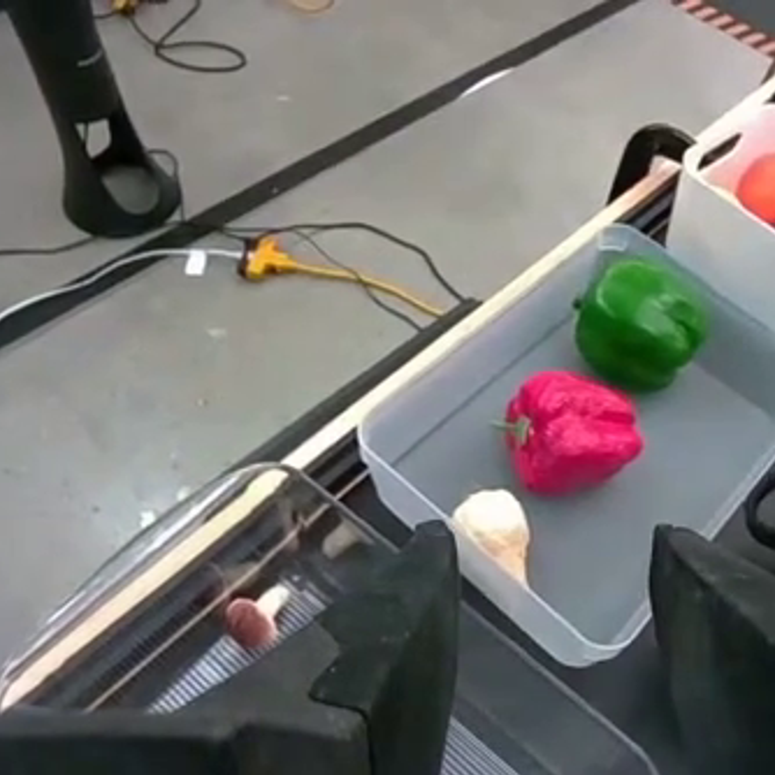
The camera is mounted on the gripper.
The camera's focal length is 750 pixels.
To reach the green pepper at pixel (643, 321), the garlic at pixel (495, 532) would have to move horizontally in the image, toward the right.
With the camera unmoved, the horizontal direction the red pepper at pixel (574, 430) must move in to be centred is left.
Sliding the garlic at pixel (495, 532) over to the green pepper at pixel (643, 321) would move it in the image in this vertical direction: up.
